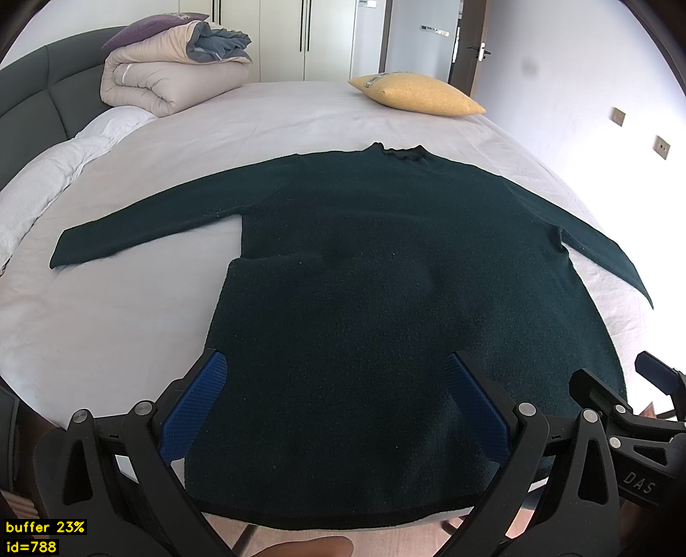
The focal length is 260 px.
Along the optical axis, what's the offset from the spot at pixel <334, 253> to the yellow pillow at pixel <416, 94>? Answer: 0.434 meters
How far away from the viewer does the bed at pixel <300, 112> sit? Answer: 0.778 meters
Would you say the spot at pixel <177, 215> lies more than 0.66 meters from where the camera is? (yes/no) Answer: no
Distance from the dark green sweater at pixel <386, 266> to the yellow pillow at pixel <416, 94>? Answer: 0.829 meters
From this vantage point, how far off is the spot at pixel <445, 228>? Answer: 0.351 meters
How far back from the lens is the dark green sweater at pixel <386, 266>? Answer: 0.301 meters
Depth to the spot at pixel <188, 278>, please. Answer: 0.287 meters
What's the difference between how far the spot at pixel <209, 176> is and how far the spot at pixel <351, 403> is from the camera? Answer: 0.244 meters
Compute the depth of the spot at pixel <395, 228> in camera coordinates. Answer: 0.350 meters
